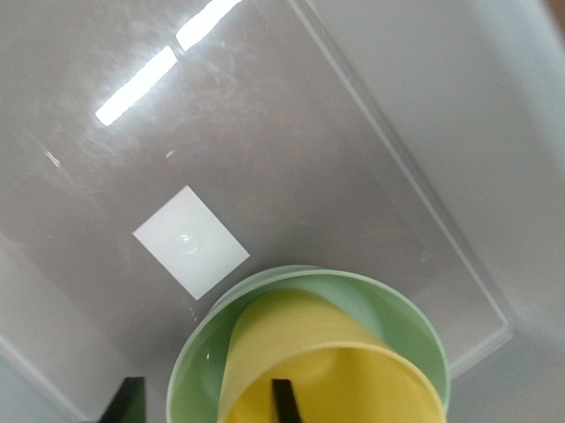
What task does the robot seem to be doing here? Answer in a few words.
Handling or stacking cups

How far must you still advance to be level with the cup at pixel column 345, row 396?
0.034 meters or so.

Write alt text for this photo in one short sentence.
A yellow cup sits inside a round green container in a pale plastic bin, near a white square.

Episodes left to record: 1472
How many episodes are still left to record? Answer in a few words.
1472 episodes

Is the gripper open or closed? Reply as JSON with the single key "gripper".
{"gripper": "open"}

